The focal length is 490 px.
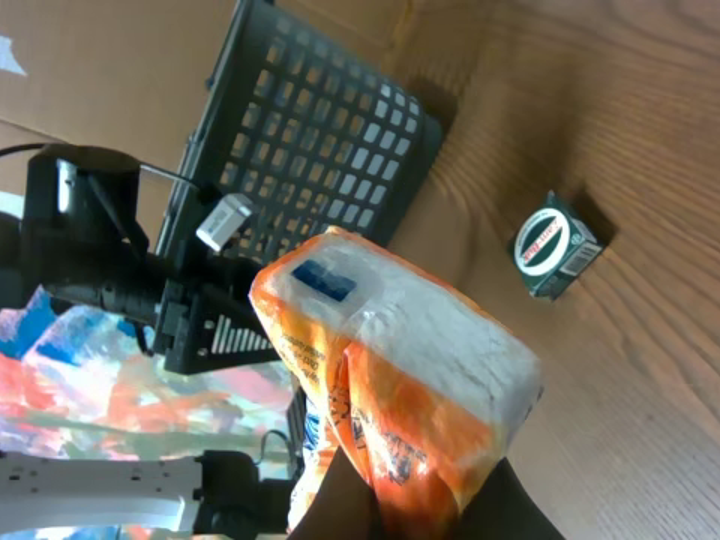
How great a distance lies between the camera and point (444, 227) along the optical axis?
565 mm

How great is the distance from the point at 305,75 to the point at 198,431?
1007 mm

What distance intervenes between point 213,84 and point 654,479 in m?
0.516

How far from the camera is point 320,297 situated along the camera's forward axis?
0.261 feet

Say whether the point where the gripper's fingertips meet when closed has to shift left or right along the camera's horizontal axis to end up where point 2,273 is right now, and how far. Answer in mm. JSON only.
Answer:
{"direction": "left", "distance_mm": 261}

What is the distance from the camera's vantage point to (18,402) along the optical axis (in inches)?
43.87

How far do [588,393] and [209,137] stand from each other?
0.442 metres

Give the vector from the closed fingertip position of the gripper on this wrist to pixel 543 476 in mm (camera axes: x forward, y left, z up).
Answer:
(251, -127, -117)

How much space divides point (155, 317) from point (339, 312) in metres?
0.351

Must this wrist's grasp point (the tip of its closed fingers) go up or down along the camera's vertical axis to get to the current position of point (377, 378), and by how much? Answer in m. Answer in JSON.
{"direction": "up", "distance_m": 0.019}

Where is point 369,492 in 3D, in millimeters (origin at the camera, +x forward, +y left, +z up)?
(69, -1, -32)

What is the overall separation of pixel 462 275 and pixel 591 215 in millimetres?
162

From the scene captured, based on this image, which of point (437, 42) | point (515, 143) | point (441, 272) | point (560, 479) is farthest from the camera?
point (437, 42)

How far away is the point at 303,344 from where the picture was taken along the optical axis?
78 mm

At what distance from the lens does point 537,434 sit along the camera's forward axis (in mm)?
362

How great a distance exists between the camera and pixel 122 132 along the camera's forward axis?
889 mm

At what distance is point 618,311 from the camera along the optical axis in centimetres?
32.7

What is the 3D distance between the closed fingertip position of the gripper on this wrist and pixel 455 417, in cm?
3.2

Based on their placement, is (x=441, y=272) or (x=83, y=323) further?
(x=83, y=323)

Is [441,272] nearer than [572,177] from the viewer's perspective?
No

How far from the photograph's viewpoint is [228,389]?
4.010ft

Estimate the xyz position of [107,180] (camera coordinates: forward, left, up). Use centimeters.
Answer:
(36.7, 18.2, 6.5)

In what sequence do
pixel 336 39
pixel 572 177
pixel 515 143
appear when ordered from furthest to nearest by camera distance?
pixel 336 39 → pixel 515 143 → pixel 572 177

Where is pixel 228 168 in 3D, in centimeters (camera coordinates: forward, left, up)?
(56.0, 14.6, 11.4)

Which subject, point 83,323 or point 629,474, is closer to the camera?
point 629,474

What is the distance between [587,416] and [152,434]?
1.153 meters

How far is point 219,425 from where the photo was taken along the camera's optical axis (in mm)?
1261
